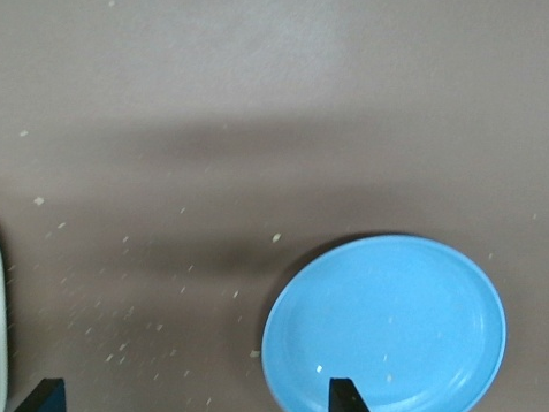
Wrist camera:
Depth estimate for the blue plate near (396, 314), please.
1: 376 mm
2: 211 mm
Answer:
1
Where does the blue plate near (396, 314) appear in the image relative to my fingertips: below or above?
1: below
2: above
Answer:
2
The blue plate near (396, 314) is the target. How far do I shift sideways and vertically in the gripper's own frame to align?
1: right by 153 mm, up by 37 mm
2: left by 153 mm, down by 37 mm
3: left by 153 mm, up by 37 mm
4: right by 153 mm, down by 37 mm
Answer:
4
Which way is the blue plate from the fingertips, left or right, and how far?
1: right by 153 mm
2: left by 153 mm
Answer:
1
